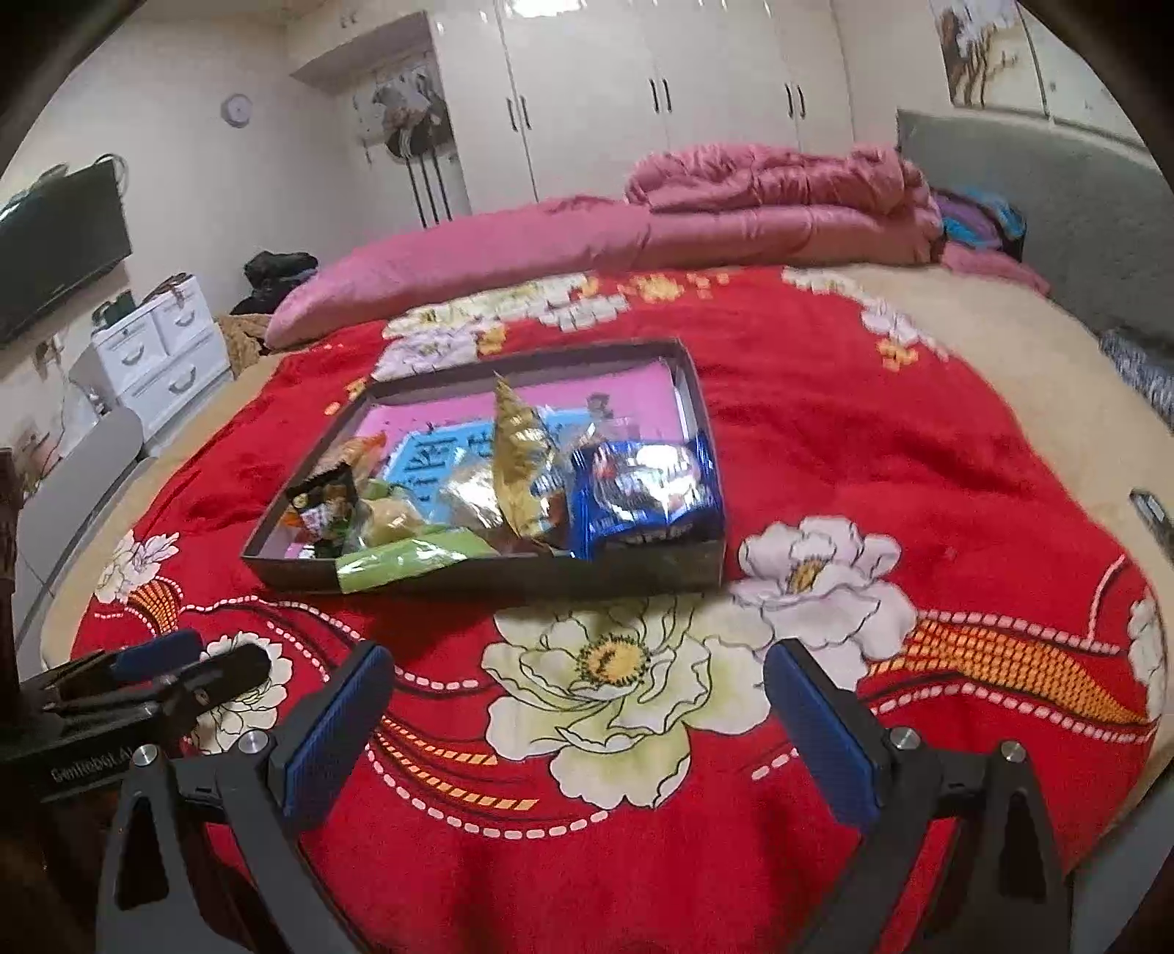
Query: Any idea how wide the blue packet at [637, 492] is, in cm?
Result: Somewhere near 6.8 cm.
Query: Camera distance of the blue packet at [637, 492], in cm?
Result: 19.8 cm, roughly.
